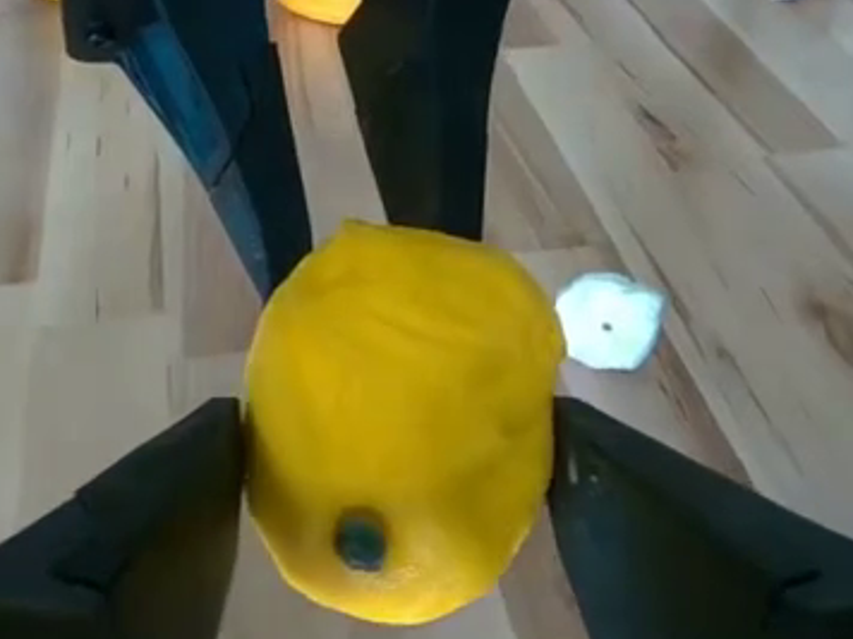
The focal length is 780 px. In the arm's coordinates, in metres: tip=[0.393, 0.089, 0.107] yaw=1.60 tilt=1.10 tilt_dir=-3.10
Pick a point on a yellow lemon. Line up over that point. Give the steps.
Yellow lemon: at (408, 345)
Where the gripper would land: (402, 438)
Offset right in the image ≈ -0.001 m
Offset up in the image ≈ -0.002 m
Image right, in the arm's axes = (cos(yaw), sin(yaw)) = (cos(1.60), sin(1.60)) = (-0.029, 1.000)
Image up, in the arm's axes = (-sin(yaw), cos(yaw)) = (-1.000, -0.029)
Move = offset right · image right + offset up · image up = -0.001 · (-0.029, 1.000) + (-0.002) · (-1.000, -0.029) = (0.002, -0.001) m
New position = tip + move = (0.393, 0.089) + (0.002, -0.001) = (0.395, 0.088) m
Distance to move = √(0.002² + (-0.001)²) = 0.002 m
Already lined up (within 0.02 m)? 0.002 < 0.02, so yes
